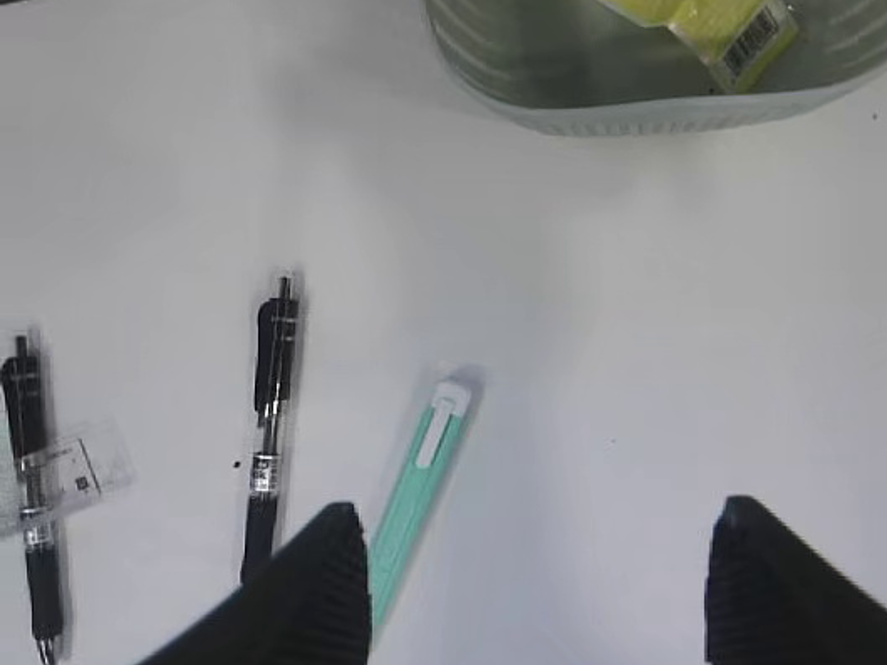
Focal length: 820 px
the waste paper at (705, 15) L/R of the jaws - Right
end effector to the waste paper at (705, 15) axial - 22.2 cm
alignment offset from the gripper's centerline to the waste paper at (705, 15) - Right: 6.8 cm; up: 6.0 cm
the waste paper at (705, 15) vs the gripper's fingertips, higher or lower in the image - Higher
